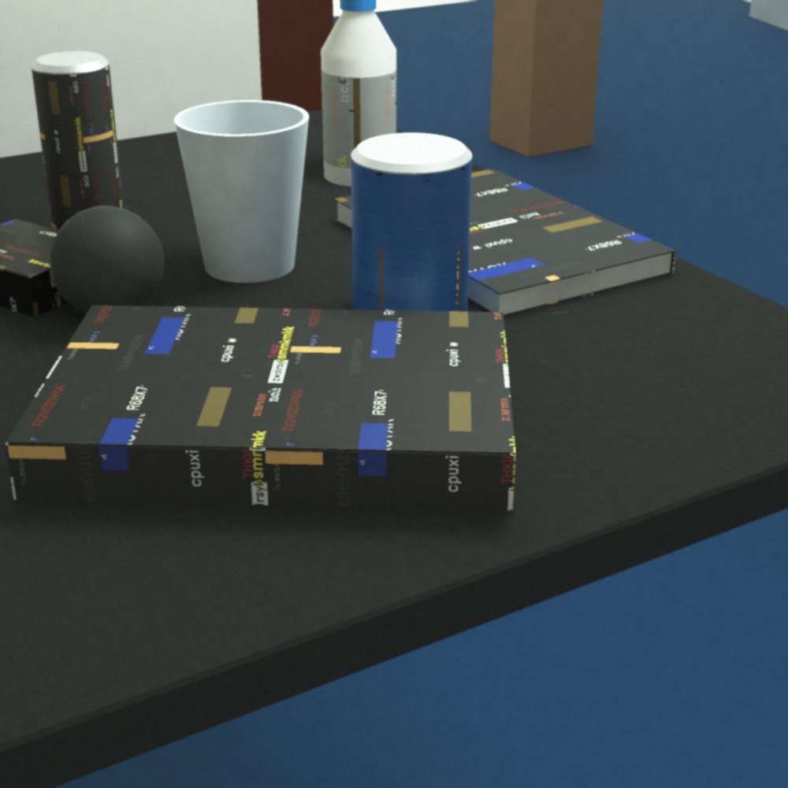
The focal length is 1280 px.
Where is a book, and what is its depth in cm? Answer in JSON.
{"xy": [544, 248], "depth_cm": 88.7}
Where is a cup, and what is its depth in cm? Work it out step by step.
Pixel: (245, 184)
Edges: (241, 101), (241, 282)
Apparent size = 282 - 101 = 181 px
Real size ≈ 13.0 cm
Distance from the camera = focal length × real size / apparent size = 1280 × 13.0 / 181 = 91.9 cm
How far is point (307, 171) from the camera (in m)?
1.102
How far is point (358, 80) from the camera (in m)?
1.024
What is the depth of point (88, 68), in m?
0.874
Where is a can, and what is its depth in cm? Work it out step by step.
Pixel: (410, 223)
Edges: (352, 222), (470, 222)
Apparent size = 470 - 352 = 118 px
Real size ≈ 7.2 cm
Distance from the camera = focal length × real size / apparent size = 1280 × 7.2 / 118 = 78.1 cm
